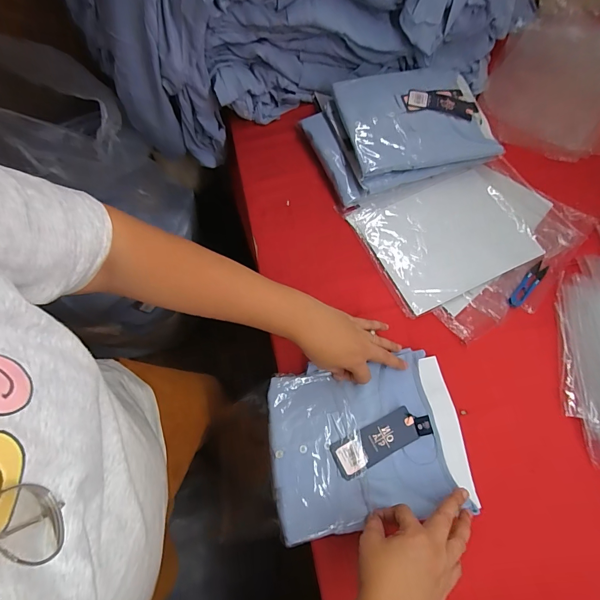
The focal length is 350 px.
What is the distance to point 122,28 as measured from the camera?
0.583 metres

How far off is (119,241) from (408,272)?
44.4 cm

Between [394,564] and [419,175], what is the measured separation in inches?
22.62

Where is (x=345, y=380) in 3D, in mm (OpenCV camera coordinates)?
(68, 120, 517)

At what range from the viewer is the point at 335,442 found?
0.464 meters

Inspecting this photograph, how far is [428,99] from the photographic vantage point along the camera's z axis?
64.1 centimetres

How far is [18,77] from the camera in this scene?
74.9cm

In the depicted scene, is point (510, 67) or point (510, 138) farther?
point (510, 67)

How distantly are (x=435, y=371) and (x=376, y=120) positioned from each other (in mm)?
445

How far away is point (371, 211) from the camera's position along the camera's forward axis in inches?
25.17

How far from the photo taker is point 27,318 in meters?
0.221

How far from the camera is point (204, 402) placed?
2.127 ft

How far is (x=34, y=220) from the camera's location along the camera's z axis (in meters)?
0.249

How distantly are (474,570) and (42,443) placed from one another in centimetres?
54.6

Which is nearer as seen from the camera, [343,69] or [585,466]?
[585,466]

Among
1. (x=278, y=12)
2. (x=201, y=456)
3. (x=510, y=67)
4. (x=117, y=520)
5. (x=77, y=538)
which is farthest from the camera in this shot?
(x=201, y=456)

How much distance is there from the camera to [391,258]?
0.601 meters

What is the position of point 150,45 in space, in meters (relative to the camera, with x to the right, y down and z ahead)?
(-0.254, -0.434, 0.592)

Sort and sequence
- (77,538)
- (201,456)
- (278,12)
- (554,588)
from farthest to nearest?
1. (201,456)
2. (278,12)
3. (554,588)
4. (77,538)

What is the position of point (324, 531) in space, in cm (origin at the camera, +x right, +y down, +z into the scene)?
(3.2, 29.5, 44.3)

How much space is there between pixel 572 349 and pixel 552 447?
0.487 ft

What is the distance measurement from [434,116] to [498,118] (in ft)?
0.635
